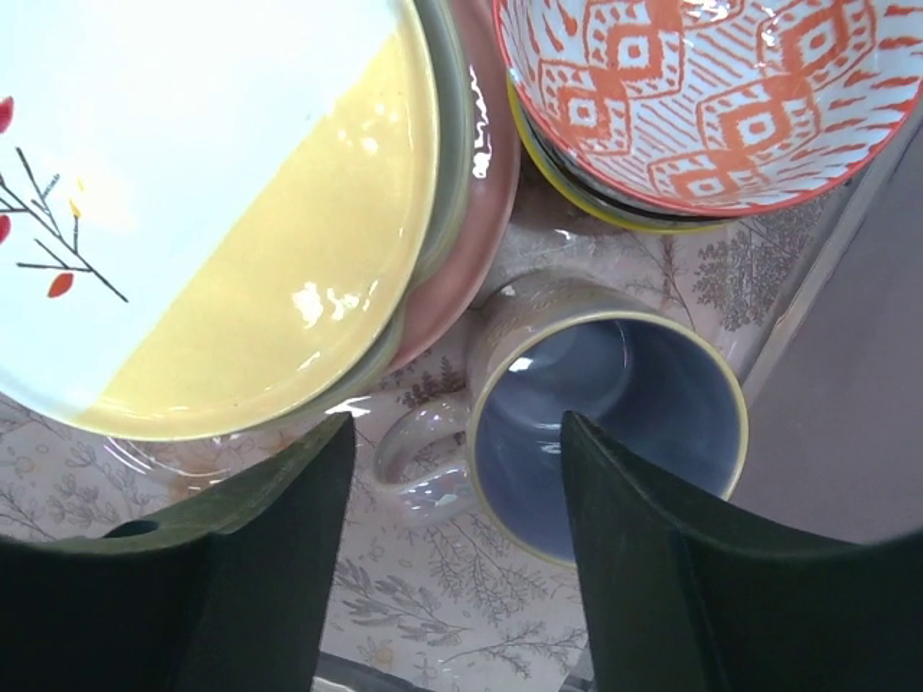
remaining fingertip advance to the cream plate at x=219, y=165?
approximately 8.8 cm
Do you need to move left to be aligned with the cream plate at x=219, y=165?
yes
